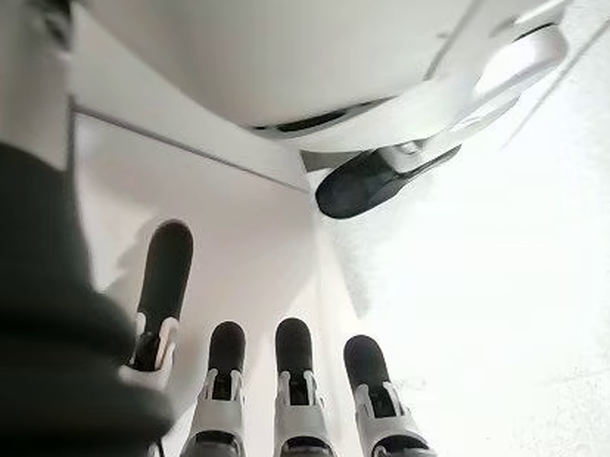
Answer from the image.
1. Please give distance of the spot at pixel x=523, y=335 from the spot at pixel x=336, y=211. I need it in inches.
9.9 in
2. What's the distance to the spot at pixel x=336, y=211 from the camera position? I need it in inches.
22.5 in
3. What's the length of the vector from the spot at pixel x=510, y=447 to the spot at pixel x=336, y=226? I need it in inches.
12.7 in
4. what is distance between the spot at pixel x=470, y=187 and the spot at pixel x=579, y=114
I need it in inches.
5.0 in
